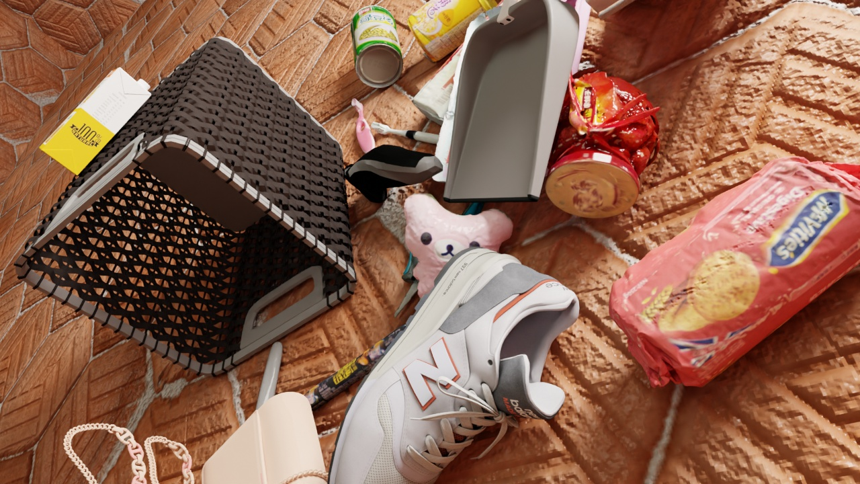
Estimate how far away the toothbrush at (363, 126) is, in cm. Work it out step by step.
Opposite edges: (352, 99), (369, 151)
Physical size parallel to the image plane: about 7.3 cm
Apparent size = sqrt((369 - 352)^2 + (151 - 99)^2) = 55 px
Focal length: about 620 px
Distance from the camera = focal length * physical size / apparent size = 620 * 7.3 / 55 = 82.3 cm
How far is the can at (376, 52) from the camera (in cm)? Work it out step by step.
Opposite edges: (368, 6), (384, 87)
Physical size parallel to the image plane: about 11.7 cm
Apparent size = sqrt((384 - 368)^2 + (87 - 6)^2) = 83 px
Distance from the camera = focal length * physical size / apparent size = 620 * 11.7 / 83 = 87.4 cm
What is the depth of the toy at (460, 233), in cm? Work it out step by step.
Opposite edges: (405, 233), (512, 233)
Physical size parallel to the image plane: about 9.5 cm
Apparent size = 512 - 405 = 107 px
Distance from the camera = focal length * physical size / apparent size = 620 * 9.5 / 107 = 55.0 cm
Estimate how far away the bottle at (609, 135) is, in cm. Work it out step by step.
Opposite edges: (621, 79), (589, 218)
Physical size parallel to the image plane: about 11.4 cm
Apparent size = sqrt((621 - 589)^2 + (218 - 79)^2) = 143 px
Distance from the camera = focal length * physical size / apparent size = 620 * 11.4 / 143 = 49.4 cm
